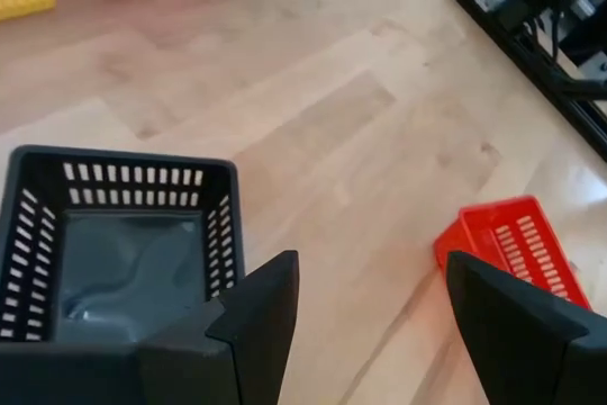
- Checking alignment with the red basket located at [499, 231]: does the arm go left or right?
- Confirmed: right.
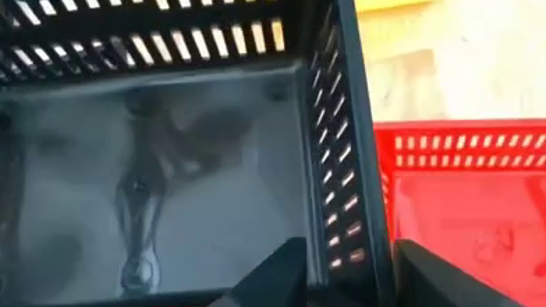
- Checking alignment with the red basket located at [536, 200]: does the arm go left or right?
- Confirmed: right.
